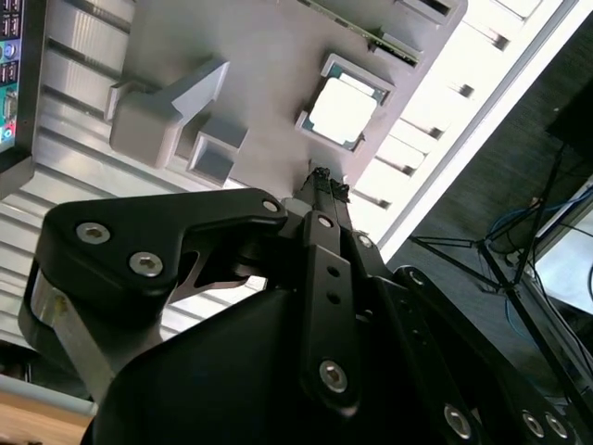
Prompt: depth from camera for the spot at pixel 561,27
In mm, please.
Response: The camera is separated from the spot at pixel 561,27 by 267mm.

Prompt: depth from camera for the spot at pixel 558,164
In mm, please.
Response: The camera is separated from the spot at pixel 558,164 by 1154mm.

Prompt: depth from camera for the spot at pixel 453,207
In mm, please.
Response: The camera is separated from the spot at pixel 453,207 by 1307mm.

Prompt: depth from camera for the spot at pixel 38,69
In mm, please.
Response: The camera is separated from the spot at pixel 38,69 by 285mm.

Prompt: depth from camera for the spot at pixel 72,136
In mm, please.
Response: The camera is separated from the spot at pixel 72,136 by 333mm.

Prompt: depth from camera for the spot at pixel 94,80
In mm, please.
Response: The camera is separated from the spot at pixel 94,80 by 305mm.

